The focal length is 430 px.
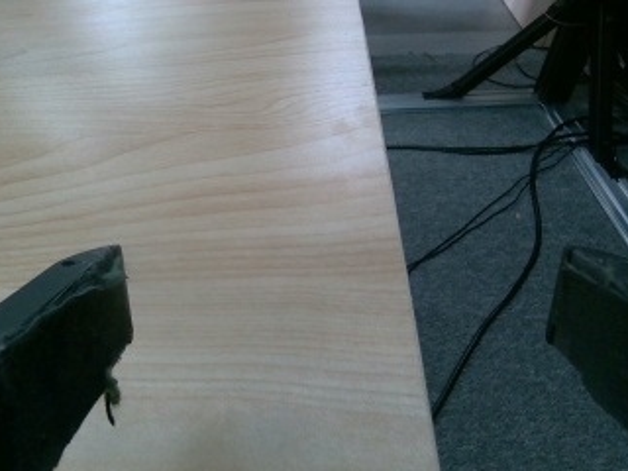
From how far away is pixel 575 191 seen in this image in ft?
3.588

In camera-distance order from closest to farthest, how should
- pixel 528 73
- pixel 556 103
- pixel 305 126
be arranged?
1. pixel 305 126
2. pixel 556 103
3. pixel 528 73

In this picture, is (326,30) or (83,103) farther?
(326,30)

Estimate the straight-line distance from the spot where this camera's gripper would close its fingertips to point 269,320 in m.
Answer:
0.036

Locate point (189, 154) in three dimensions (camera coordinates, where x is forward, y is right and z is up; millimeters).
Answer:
(190, -56, 37)

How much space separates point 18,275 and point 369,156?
0.142 metres

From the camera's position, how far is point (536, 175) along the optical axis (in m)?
1.140

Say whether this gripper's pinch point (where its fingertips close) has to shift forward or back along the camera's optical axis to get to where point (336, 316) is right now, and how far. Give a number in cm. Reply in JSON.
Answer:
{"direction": "forward", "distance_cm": 2.2}

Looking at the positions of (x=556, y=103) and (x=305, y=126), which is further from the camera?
(x=556, y=103)

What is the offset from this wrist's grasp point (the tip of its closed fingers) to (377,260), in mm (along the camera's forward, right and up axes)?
(35, 16, -2)

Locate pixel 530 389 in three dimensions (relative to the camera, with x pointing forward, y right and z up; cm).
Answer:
(78.1, 39.4, -28.0)

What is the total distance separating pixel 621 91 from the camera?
114.9cm

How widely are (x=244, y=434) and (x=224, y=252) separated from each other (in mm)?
63

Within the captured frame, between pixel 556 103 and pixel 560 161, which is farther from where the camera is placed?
pixel 556 103

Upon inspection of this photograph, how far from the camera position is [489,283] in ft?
3.058

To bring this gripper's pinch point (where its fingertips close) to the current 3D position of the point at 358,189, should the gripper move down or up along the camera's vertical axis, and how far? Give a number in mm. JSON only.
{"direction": "up", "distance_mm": 25}

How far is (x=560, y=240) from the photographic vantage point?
0.997m

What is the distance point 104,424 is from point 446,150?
4.023 feet

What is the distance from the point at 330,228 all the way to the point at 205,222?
0.157ft

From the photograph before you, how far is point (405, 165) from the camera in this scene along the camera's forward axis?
1.192 meters

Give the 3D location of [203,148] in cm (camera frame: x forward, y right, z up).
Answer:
(19.2, -5.0, 4.0)

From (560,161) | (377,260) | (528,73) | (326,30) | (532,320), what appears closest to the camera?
(377,260)

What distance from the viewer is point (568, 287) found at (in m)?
0.080

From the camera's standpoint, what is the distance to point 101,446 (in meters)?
0.111

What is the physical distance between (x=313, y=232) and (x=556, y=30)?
4.568 feet

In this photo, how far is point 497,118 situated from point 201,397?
1385mm

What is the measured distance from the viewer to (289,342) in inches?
5.08
